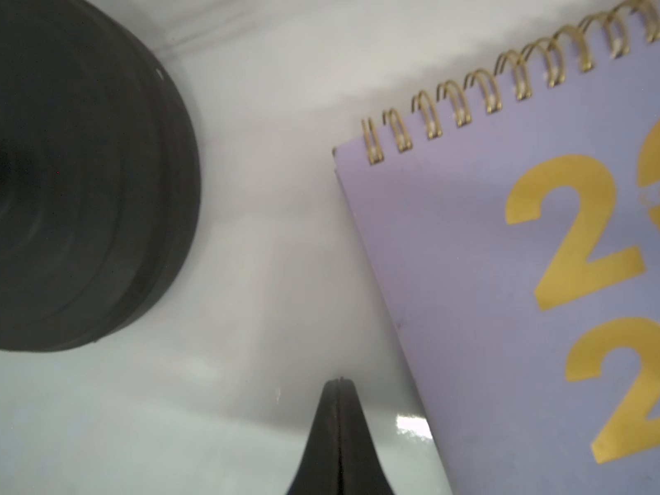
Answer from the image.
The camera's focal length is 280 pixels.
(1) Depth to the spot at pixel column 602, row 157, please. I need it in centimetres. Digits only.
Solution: 6.8
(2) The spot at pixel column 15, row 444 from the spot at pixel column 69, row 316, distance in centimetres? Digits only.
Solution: 6.9
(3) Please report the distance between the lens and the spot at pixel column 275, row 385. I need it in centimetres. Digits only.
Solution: 9.9
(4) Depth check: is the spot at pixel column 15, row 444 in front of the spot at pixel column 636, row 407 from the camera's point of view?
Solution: No
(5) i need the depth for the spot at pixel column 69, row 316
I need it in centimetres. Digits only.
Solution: 9.2
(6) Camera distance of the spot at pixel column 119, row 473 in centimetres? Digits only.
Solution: 11.0
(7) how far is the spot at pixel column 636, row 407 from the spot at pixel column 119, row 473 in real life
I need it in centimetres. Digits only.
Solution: 17.3
